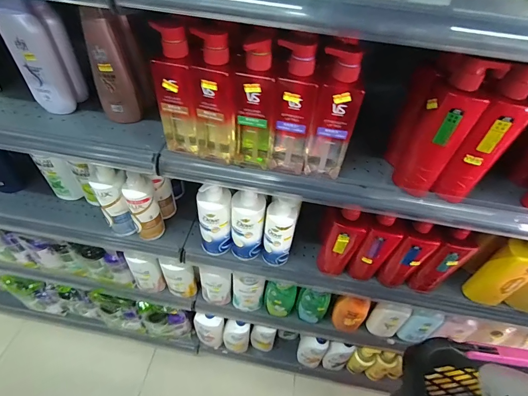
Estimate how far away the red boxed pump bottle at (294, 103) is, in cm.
47.5
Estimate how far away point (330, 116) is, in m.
0.442
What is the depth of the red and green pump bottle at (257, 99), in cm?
48.2
